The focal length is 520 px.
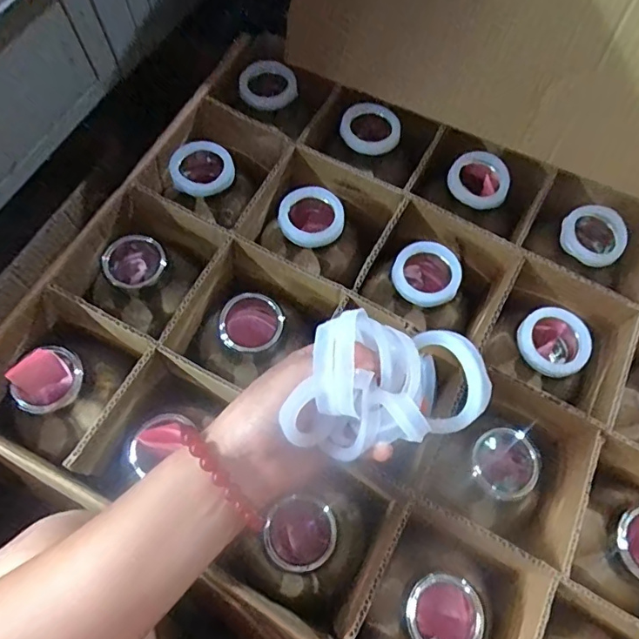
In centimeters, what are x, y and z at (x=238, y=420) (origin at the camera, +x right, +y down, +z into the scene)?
(-4.5, 5.6, 28.9)

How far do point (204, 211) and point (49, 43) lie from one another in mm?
206

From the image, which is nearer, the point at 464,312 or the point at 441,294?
the point at 441,294

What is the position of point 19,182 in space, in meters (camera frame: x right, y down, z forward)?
(-0.284, -0.130, 0.494)

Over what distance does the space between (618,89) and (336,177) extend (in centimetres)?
25.0

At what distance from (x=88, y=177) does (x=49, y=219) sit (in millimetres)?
69

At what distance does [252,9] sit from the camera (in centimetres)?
71.9

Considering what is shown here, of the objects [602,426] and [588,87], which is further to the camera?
[588,87]

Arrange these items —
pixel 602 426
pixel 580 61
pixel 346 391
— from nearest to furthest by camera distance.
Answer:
pixel 346 391, pixel 602 426, pixel 580 61

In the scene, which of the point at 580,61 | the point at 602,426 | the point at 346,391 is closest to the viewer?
the point at 346,391

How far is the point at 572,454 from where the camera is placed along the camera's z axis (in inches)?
16.47

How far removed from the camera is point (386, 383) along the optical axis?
292 millimetres

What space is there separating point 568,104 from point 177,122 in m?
0.357

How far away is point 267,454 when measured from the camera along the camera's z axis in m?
0.290

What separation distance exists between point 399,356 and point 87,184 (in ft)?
1.483

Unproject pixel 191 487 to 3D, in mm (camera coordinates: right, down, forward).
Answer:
(-68, 89, 280)

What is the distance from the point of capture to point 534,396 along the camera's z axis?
1.339ft

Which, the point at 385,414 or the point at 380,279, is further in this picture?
the point at 380,279

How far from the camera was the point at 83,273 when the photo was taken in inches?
17.92

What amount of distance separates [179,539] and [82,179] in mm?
442

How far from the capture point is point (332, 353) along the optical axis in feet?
0.869

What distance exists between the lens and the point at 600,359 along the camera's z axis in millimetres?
458

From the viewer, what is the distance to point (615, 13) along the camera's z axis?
413mm
